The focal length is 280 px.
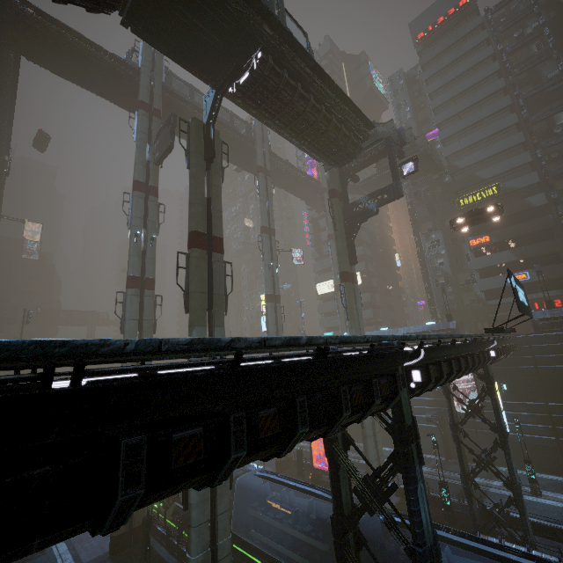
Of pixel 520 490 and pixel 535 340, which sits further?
pixel 535 340

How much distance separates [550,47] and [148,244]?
182ft

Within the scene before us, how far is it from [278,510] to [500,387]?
25048 millimetres

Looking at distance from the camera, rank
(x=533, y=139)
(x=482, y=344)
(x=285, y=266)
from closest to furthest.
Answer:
(x=482, y=344) → (x=533, y=139) → (x=285, y=266)

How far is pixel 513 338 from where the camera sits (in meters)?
25.1

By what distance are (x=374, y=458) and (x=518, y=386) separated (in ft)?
52.6

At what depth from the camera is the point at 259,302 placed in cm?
7612

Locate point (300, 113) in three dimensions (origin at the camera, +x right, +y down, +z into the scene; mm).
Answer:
(1316, -11664, 19594)

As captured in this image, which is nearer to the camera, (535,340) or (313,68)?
(313,68)

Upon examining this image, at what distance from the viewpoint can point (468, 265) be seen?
4162 cm

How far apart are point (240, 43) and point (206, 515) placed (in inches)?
969

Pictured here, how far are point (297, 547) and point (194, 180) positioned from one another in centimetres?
2159

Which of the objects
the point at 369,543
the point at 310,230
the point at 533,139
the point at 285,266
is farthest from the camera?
the point at 285,266

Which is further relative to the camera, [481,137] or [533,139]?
[481,137]

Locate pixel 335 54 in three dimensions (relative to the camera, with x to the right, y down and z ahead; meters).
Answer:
(12.96, -54.27, 67.44)

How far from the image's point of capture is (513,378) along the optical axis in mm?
27125

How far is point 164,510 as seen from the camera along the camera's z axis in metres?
21.3

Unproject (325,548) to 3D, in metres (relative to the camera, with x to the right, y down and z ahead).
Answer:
(1.95, 11.98, 12.63)

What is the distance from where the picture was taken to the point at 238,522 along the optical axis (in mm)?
16938

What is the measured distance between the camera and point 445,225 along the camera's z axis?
44500mm

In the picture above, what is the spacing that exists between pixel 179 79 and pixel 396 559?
4567 cm

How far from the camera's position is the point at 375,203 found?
26.8 m

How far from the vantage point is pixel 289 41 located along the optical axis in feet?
55.3
